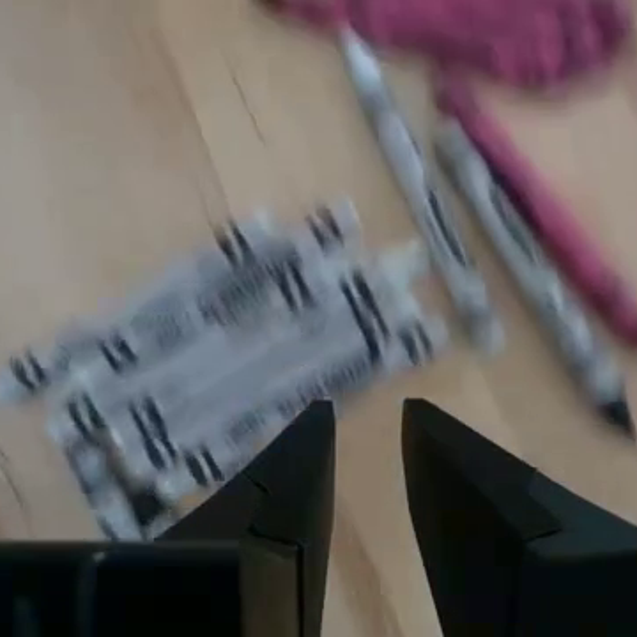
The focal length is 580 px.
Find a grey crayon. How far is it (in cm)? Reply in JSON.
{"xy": [593, 368], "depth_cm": 14.8}
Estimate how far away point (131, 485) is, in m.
0.140
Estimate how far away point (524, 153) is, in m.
0.157
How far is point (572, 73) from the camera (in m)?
0.154
